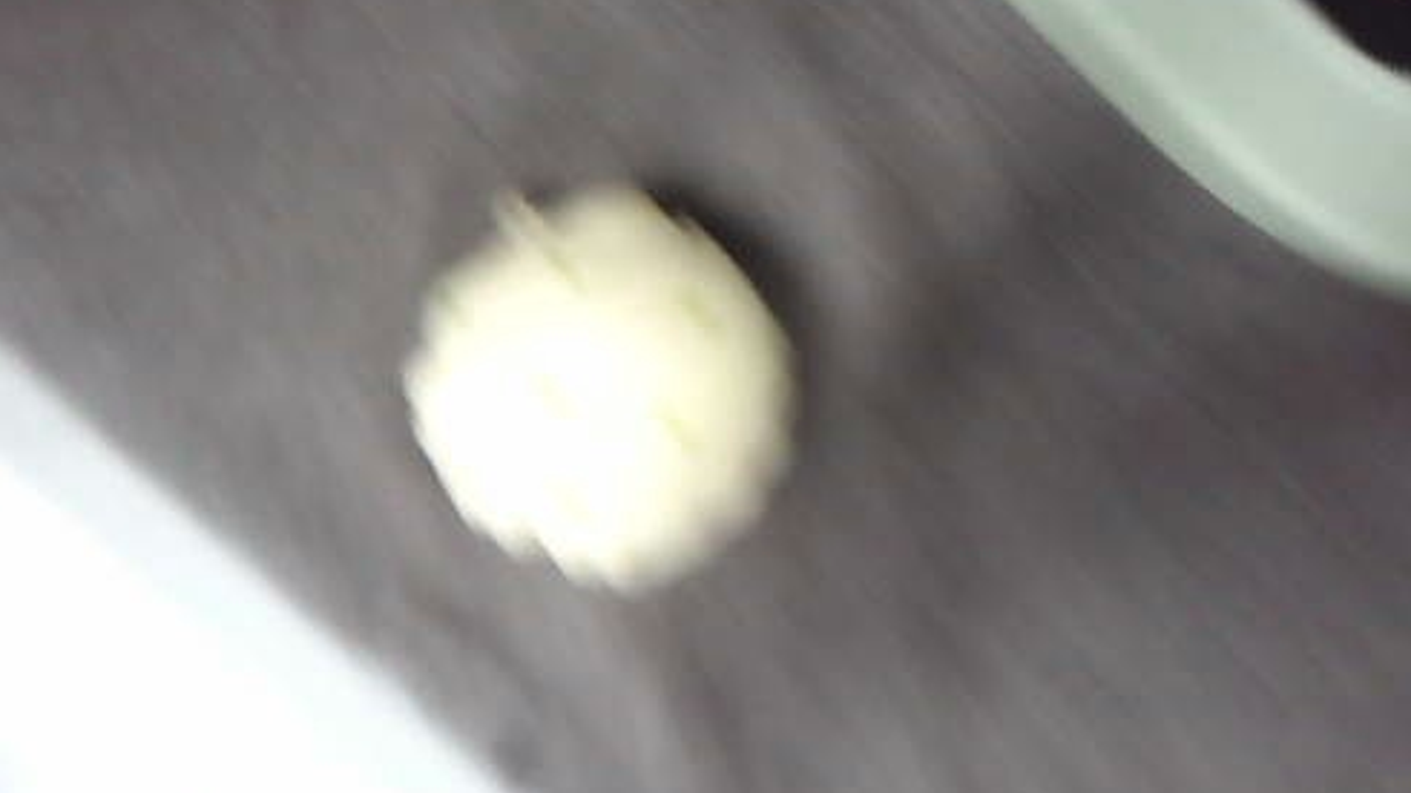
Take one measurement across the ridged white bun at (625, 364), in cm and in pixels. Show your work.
Real span ~ 5.7 cm
Edge pixels: (480, 531), (722, 254)
Span in pixels = sqrt((722 - 480)**2 + (531 - 254)**2) = 368 px
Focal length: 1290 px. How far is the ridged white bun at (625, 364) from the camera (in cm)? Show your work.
Depth = focal length * real span / span in pixels = 1290 * 5.7 / 368 = 20.0 cm
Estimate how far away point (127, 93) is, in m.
0.217
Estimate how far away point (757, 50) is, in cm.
20.6
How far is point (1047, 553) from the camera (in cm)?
21.8
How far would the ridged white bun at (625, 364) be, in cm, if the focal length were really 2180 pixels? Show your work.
Depth = focal length * real span / span in pixels = 2180 * 5.7 / 368 = 33.8 cm
